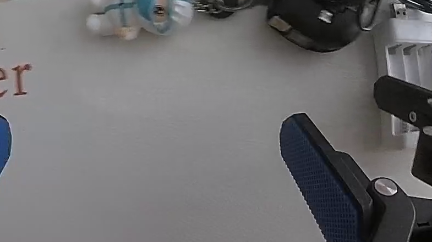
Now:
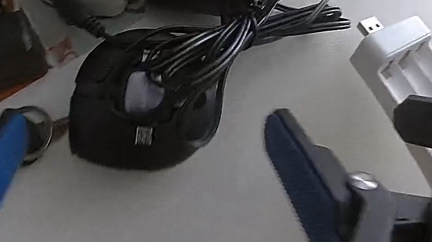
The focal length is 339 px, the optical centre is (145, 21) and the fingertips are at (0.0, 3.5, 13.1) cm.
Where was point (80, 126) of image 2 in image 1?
out of view
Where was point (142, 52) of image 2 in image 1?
out of view
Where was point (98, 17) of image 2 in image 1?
out of view
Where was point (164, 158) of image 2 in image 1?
[319, 42]
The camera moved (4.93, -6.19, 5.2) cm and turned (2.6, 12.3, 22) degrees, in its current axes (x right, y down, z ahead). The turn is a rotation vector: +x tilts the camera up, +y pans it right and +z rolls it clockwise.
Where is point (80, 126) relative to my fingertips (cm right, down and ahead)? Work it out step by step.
In image 1: out of view, so can't triangulate
Estimated depth ≈ 11.5 cm
Right of the camera ≈ -2.3 cm
Down from the camera ≈ 3.7 cm
Offset = (right, down, depth) - fingertips = (-2.3, 3.7, 11.5) - (0.0, 3.5, 13.1) = (-2.3, 0.2, -1.6) cm
Would the fingertips close on that exact spot? maybe
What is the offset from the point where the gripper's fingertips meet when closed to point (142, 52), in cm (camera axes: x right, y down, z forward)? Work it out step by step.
In image 1: out of view, so can't triangulate
Estimated depth ≈ 11.9 cm
Right of the camera = (x - centre x) × depth / focal length = (142 - 145) × 11.9 / 339 = -0.1 cm
Down from the camera = (y - centre y) × depth / focal length = (52 - 21) × 11.9 / 339 = 1.1 cm
Offset = (right, down, depth) - fingertips = (-0.1, 1.1, 11.9) - (0.0, 3.5, 13.1) = (-0.1, -2.4, -1.2) cm
Would the fingertips close on that exact spot? no
